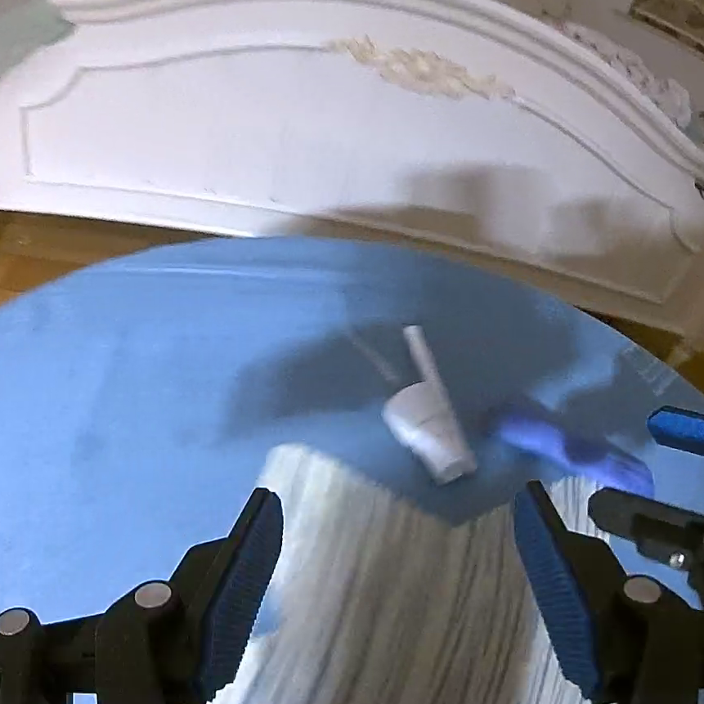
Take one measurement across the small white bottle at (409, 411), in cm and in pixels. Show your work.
Physical span: about 3.0 cm
Edges: (384, 421), (449, 396)
Apparent span = sqrt((449 - 384)^2 + (421 - 396)^2) = 70 px
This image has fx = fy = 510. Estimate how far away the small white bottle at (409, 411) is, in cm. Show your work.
Depth = focal length * physical span / apparent span = 510 * 3.0 / 70 = 21.9 cm
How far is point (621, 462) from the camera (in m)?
0.23
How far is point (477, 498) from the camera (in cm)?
20.3
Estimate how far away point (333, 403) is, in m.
0.21
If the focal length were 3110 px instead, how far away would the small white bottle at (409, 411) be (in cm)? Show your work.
Depth = focal length * physical span / apparent span = 3110 * 3.0 / 70 = 133.3 cm
